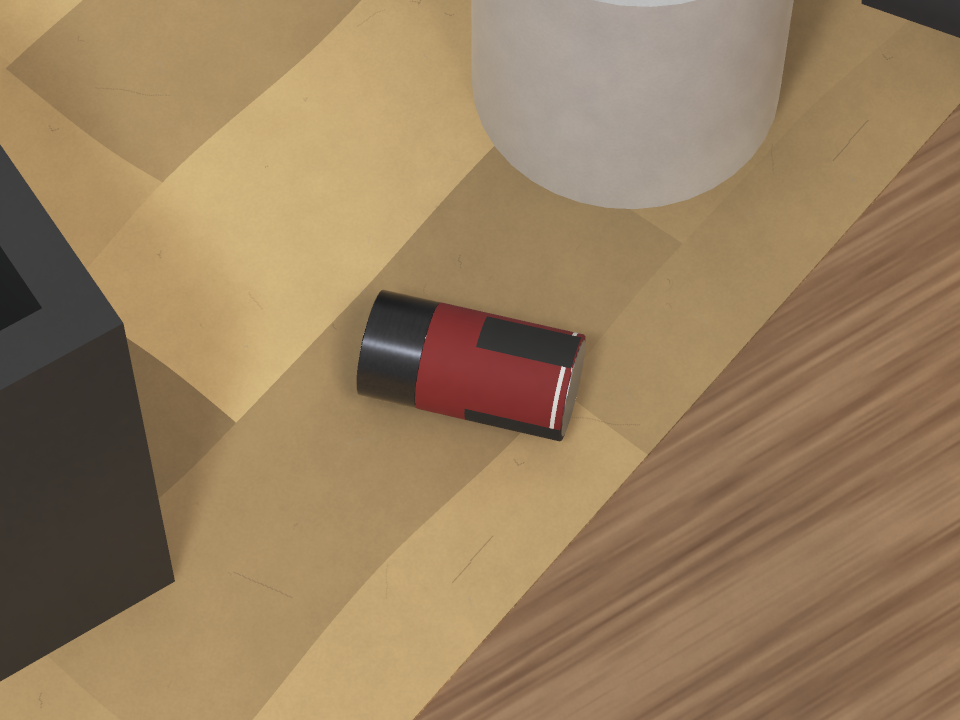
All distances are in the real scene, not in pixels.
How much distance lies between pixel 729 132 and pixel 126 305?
6.05 inches

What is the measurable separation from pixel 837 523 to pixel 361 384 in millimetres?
117

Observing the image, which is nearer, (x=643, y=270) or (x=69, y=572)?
(x=69, y=572)

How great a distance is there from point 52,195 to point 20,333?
0.534ft

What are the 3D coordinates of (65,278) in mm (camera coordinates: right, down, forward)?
(-83, -16, 623)

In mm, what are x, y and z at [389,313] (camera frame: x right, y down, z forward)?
(-21, -11, 728)

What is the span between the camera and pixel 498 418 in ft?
2.388

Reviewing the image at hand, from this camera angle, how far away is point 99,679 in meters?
0.711

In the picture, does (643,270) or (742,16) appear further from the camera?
(643,270)

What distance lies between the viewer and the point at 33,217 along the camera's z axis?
631 mm

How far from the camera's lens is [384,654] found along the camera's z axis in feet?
2.341

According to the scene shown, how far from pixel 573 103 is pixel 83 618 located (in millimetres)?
167

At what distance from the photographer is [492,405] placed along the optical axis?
725 millimetres

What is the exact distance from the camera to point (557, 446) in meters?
0.740

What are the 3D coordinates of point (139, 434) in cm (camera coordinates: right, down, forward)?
(-7.2, 1.6, 65.8)

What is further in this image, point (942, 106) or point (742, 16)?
point (942, 106)

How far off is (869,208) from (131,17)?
19.6 centimetres

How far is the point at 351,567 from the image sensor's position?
28.53 inches

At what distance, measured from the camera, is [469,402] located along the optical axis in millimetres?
726

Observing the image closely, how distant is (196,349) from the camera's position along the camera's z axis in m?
0.753

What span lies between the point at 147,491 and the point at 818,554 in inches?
6.32
